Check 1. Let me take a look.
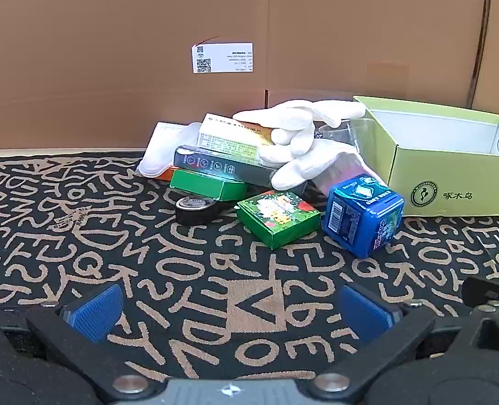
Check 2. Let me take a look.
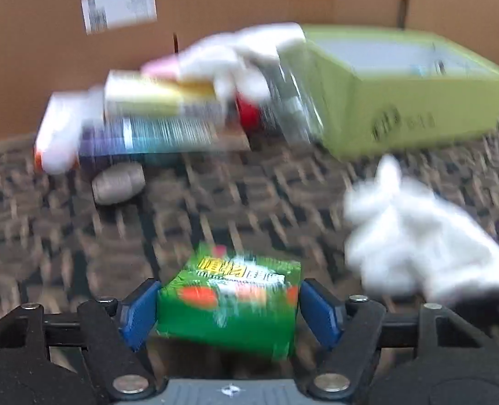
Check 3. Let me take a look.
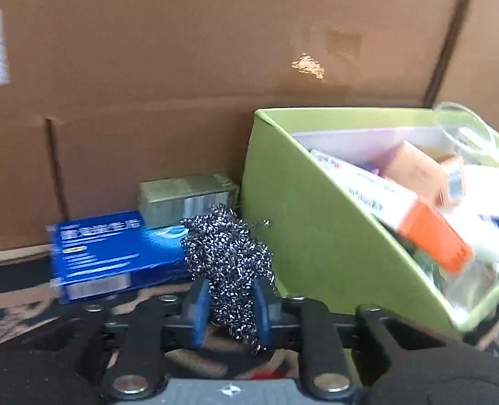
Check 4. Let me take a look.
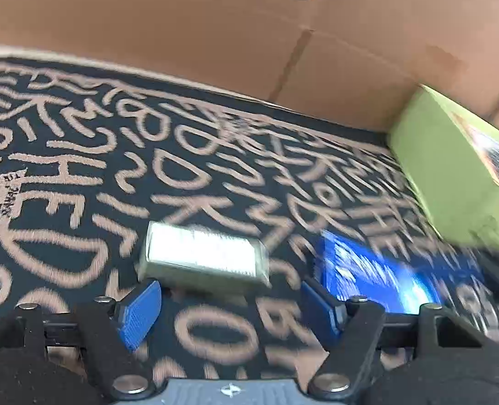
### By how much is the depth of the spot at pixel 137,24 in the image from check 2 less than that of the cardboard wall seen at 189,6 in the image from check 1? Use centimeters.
5.5 cm.

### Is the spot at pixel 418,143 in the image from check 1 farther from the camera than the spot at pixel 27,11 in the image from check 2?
Yes.

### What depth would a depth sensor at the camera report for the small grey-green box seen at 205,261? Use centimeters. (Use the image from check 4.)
14.8 cm.

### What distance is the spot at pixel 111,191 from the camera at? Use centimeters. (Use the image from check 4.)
19.1 cm.

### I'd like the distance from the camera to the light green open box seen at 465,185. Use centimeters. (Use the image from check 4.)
28.7 cm.

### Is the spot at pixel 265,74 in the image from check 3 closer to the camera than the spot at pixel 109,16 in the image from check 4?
Yes.

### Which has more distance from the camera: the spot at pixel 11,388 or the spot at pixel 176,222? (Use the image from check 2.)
The spot at pixel 176,222.

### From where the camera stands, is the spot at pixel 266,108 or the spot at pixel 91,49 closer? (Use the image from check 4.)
The spot at pixel 91,49.

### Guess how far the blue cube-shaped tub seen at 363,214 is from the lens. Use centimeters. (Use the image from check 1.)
28.6 cm.

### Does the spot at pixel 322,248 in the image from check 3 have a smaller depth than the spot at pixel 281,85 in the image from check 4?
Yes.

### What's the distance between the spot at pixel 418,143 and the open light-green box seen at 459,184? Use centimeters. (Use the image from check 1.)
15.2 cm.

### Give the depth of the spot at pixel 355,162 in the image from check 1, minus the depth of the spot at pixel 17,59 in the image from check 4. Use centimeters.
8.7 cm.

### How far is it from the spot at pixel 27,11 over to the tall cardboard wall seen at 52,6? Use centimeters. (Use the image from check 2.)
2.9 cm.

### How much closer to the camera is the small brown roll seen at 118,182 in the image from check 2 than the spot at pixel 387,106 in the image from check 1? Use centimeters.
20.0 cm.

